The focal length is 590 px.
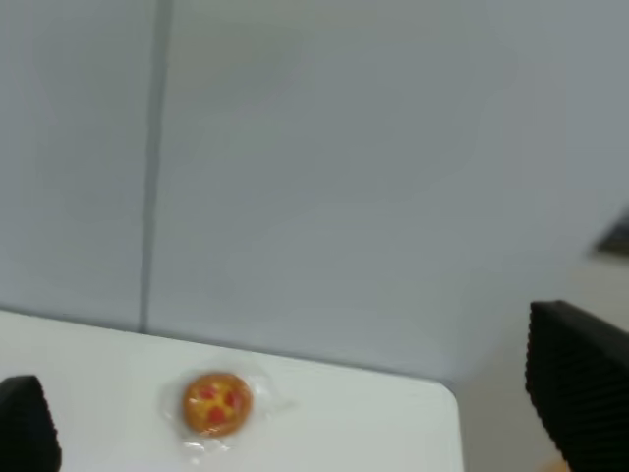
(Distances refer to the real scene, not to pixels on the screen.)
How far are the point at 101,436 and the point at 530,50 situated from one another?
0.515m

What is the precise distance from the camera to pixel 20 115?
489mm

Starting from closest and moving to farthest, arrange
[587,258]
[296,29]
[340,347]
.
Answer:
[296,29] < [587,258] < [340,347]

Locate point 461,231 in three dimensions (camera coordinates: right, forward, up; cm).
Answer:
(13.3, 52.7, 0.7)

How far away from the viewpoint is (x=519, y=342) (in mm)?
632

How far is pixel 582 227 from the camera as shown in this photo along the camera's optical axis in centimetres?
50.6

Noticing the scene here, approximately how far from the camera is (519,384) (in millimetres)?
688

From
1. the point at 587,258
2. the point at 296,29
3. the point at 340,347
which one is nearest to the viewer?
the point at 296,29

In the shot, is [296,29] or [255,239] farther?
[255,239]

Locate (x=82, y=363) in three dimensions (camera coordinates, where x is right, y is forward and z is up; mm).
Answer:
(-244, 635, -132)

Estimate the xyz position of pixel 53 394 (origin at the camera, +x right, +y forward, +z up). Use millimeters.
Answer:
(-261, 604, -157)

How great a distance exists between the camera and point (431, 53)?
0.415 m

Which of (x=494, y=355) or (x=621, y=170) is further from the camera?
(x=494, y=355)

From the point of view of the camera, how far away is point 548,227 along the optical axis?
51.1 cm

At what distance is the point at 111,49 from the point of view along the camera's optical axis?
442 mm

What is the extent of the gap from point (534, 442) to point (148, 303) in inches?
20.11

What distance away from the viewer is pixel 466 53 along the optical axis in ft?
1.352

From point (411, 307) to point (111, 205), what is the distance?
0.311m

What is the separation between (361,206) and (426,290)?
5.02 inches

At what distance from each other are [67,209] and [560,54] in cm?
43.7

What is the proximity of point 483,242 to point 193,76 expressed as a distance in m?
0.286

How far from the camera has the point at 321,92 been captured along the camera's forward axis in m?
0.445

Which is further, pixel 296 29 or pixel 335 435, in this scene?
pixel 335 435
